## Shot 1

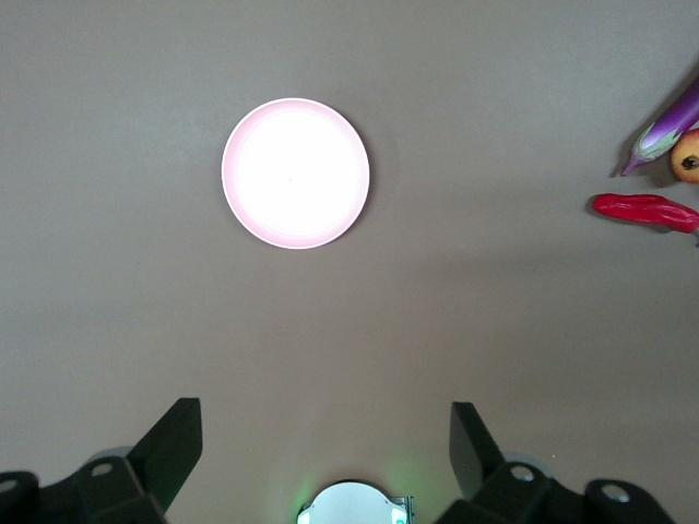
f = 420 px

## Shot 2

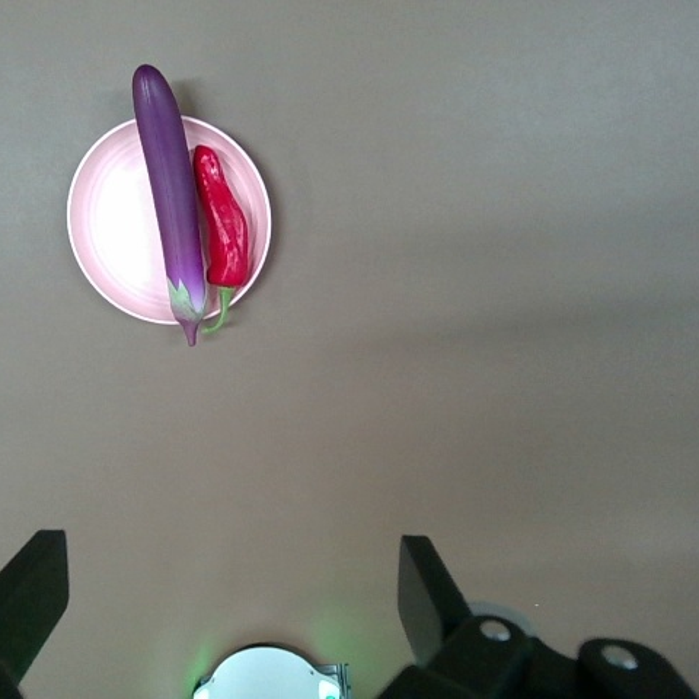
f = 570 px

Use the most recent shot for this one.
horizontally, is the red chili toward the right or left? Left.
